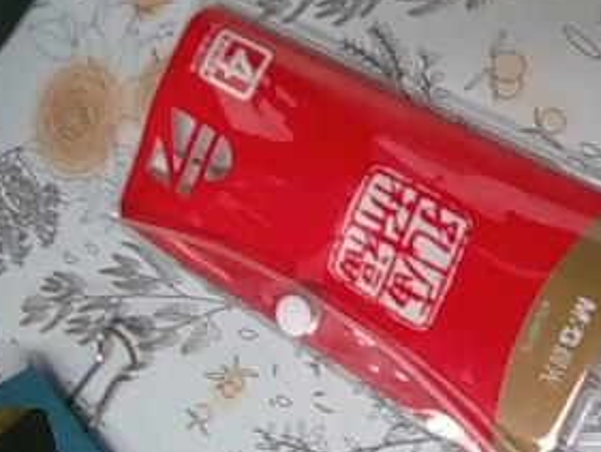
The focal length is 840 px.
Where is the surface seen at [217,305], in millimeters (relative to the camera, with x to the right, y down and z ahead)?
(-26, 25, 280)

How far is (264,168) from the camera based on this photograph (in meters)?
0.26

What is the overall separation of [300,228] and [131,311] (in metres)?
0.08

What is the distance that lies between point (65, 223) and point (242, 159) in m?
0.09

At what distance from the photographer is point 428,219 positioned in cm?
23.2

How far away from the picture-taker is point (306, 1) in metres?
0.26

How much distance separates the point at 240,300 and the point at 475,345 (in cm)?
8.1

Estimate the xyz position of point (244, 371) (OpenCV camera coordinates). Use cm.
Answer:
(-1.6, 4.5, 27.4)

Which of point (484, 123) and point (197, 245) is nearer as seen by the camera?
point (484, 123)

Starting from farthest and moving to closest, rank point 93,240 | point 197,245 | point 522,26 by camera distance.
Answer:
point 93,240
point 197,245
point 522,26

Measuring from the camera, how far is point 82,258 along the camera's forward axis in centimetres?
31.0

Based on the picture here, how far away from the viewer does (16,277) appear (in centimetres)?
32.7

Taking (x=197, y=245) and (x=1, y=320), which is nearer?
(x=197, y=245)

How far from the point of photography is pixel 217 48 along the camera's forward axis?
0.27m

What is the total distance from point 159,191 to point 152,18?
2.44 inches

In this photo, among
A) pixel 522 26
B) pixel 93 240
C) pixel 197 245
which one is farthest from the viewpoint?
pixel 93 240

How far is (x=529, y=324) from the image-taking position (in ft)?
0.71

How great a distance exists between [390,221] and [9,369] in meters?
0.17

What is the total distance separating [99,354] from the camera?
0.30 m

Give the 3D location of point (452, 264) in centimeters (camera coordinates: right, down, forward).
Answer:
(4.2, 1.0, 22.8)

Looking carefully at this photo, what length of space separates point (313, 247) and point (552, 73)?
8.6 cm

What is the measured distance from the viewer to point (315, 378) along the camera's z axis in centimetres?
26.1
